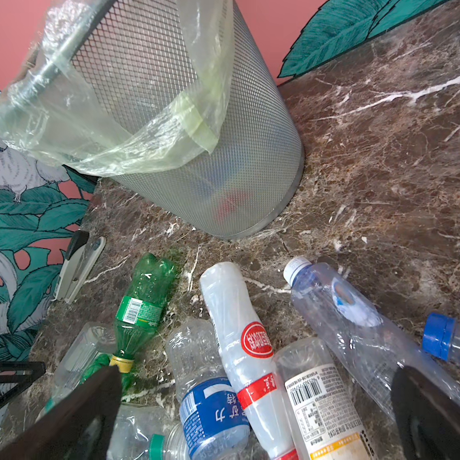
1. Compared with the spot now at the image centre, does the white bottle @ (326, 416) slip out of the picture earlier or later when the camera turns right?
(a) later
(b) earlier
a
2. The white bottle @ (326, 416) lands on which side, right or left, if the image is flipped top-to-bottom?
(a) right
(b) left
a
